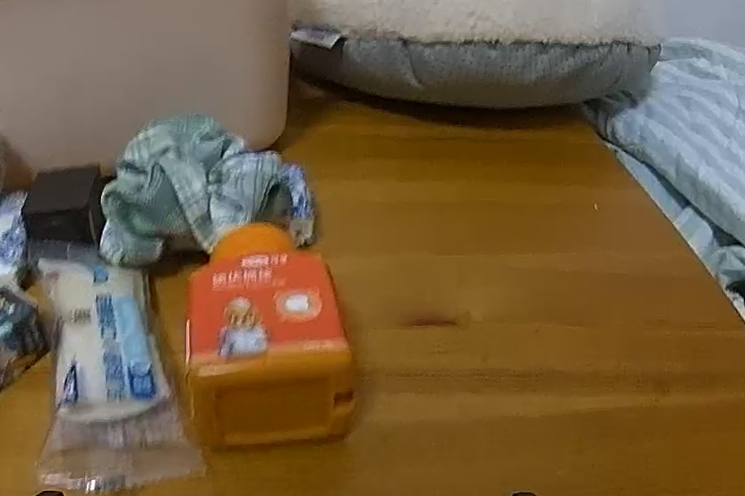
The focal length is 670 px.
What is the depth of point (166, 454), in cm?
20.8
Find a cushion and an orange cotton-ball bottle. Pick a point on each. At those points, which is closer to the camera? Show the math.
Cushion: at (525, 12), depth ≈ 33.1 cm
Orange cotton-ball bottle: at (266, 348), depth ≈ 20.1 cm
Depths: 20.1 < 33.1
Closer to the camera: orange cotton-ball bottle
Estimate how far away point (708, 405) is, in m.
0.230
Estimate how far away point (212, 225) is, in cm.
26.3
